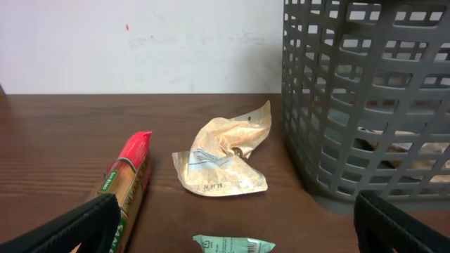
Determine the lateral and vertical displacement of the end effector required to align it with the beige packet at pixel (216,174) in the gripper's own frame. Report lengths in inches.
0.5 inches left, 4.6 inches down

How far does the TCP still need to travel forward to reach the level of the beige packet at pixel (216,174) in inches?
Roughly 6.8 inches

